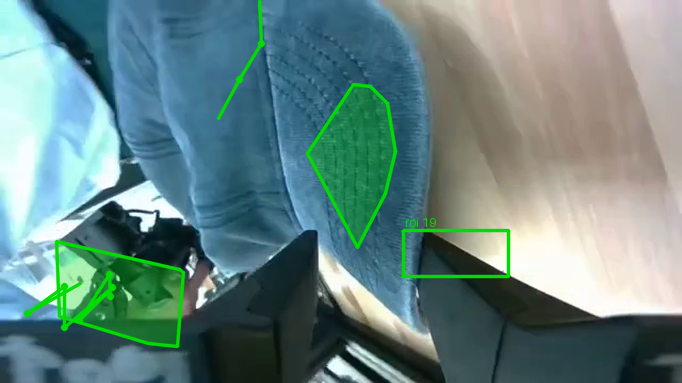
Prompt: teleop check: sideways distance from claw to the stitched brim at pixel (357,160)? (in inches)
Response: Left 0.2 in.

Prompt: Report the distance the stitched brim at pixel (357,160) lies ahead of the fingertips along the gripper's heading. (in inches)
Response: 0.5 in.

